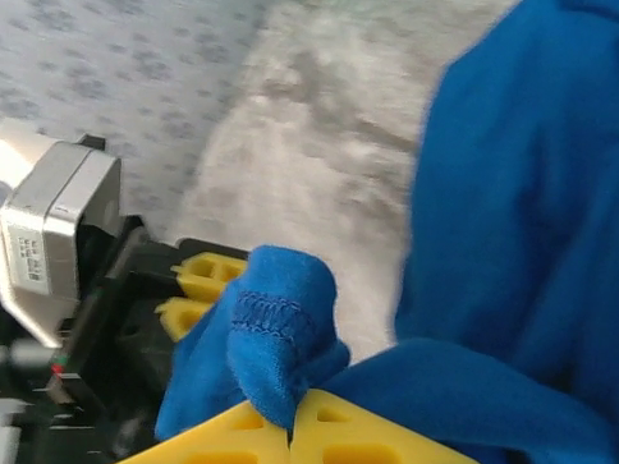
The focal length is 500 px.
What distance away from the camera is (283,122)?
52.1cm

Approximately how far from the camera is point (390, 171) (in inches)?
14.73

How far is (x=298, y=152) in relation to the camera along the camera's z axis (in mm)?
480

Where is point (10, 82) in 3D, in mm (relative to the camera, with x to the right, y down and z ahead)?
(-356, -179, 572)

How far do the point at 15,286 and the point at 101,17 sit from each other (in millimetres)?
539

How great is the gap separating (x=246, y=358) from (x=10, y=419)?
1.377ft

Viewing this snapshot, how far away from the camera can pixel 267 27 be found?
0.624 m

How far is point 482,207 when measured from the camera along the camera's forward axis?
0.266 m

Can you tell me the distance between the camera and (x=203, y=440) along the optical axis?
7.3 cm

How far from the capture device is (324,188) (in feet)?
1.417

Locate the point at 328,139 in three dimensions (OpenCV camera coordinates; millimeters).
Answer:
(16, -82, 449)

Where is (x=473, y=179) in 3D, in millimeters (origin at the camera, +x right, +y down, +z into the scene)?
(90, -29, 279)

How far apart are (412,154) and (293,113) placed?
18.5cm

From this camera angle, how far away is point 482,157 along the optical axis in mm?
278

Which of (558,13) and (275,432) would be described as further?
(558,13)

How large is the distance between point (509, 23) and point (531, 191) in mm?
105

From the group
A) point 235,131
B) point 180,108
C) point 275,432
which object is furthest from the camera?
point 180,108

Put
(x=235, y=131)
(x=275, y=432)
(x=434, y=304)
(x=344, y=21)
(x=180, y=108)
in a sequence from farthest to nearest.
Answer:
1. (x=180, y=108)
2. (x=235, y=131)
3. (x=344, y=21)
4. (x=434, y=304)
5. (x=275, y=432)

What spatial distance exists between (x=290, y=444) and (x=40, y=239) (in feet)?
0.381

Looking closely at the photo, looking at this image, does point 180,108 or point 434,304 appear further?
point 180,108

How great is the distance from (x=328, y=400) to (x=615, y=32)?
0.719 ft

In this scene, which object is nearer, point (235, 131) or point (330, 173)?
point (330, 173)

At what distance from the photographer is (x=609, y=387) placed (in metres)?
0.203
